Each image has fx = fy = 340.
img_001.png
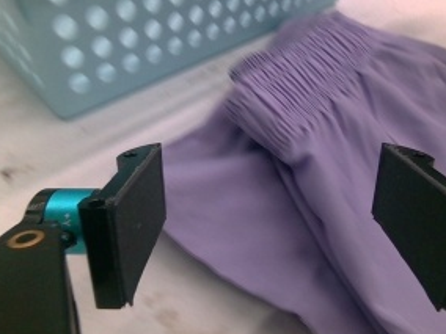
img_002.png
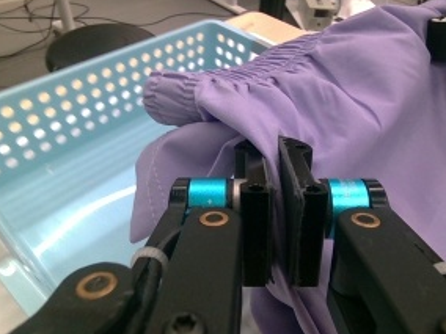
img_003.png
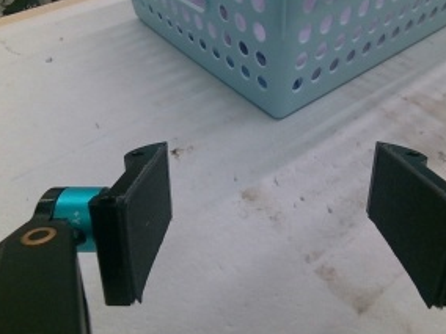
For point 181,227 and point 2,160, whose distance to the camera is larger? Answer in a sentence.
That's point 2,160.

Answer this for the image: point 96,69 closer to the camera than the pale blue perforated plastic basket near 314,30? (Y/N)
N.

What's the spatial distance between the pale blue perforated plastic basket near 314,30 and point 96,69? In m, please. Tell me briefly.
About 0.168 meters apart.

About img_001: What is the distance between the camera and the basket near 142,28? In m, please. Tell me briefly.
About 0.193 meters.

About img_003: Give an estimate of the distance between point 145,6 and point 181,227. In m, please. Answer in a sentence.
My estimate is 0.206 meters.

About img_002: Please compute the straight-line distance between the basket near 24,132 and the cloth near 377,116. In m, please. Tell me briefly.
0.287 meters

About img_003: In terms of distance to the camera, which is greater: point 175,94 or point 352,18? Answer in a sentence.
I think point 175,94.

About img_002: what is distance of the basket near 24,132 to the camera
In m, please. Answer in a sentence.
It's roughly 0.304 meters from the lens.

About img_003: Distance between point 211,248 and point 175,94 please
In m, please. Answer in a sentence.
That's roughly 0.119 meters.

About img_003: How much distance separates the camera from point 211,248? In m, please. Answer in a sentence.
It's roughly 0.153 meters from the lens.

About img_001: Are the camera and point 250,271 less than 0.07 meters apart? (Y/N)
N.

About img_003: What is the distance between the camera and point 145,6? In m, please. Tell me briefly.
0.282 meters, roughly.

